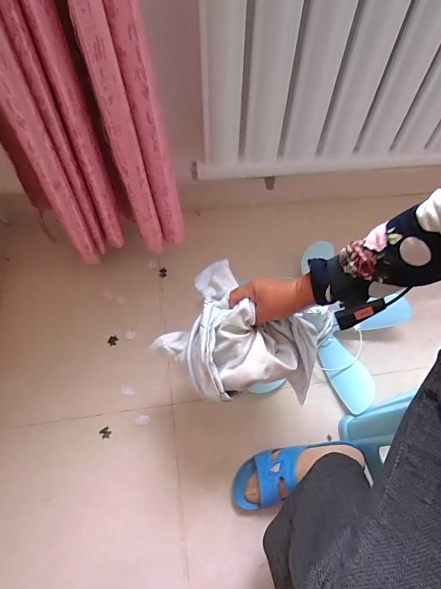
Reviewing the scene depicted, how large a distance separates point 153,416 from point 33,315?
0.349 meters

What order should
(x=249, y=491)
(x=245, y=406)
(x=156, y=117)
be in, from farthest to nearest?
(x=245, y=406) > (x=249, y=491) > (x=156, y=117)

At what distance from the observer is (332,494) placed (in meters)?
0.390

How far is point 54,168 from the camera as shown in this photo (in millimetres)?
579

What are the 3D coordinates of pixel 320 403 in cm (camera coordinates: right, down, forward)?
(21.3, 23.6, 73.6)

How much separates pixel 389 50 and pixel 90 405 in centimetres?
92.4

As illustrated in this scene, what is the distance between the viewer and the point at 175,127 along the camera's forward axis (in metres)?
0.725

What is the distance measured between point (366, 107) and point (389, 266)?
612 mm

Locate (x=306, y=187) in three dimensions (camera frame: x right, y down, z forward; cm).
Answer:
(22.5, -25.8, 95.5)

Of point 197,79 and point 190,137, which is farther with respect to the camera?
point 190,137

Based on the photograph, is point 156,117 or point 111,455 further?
point 111,455

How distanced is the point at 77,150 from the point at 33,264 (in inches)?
14.80

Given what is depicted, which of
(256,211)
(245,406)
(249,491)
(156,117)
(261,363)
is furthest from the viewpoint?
(256,211)

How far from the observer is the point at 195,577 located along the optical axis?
580 millimetres

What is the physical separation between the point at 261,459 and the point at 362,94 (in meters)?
0.816

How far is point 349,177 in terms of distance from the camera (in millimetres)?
953

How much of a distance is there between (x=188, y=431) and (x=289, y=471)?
214 millimetres

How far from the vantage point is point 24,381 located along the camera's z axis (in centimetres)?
75.2

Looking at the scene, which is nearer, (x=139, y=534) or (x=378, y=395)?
(x=139, y=534)

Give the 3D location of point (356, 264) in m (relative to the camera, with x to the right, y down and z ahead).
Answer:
(0.171, -0.032, 0.452)

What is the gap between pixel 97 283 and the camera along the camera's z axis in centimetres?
85.1

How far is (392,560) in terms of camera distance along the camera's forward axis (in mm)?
238

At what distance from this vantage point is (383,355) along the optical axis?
78.6 cm
